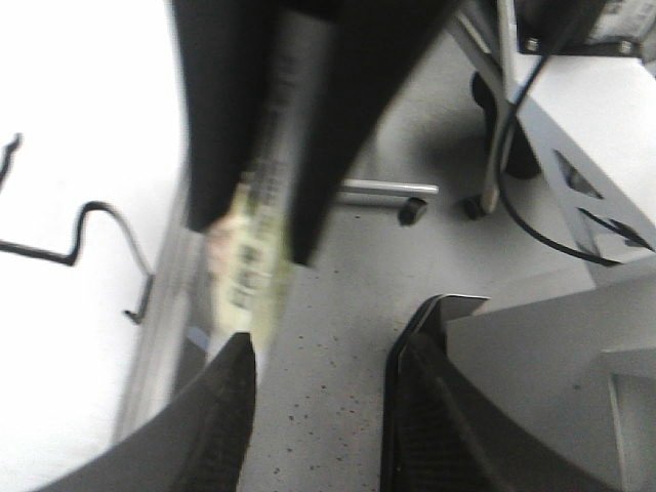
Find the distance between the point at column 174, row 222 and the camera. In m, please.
0.235
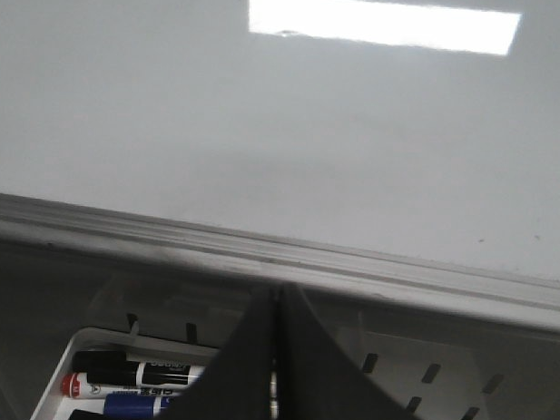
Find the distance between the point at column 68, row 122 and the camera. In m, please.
0.212
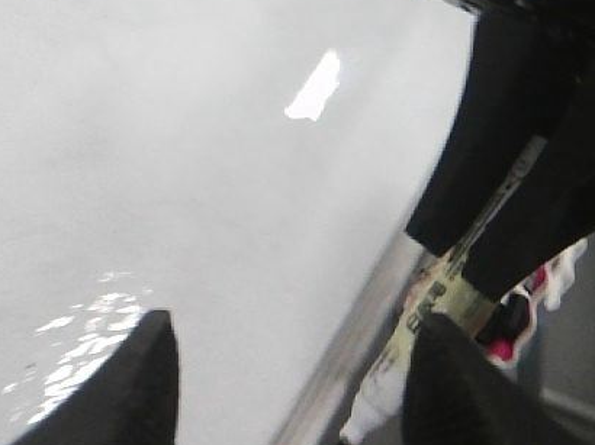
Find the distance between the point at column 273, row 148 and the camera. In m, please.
0.344
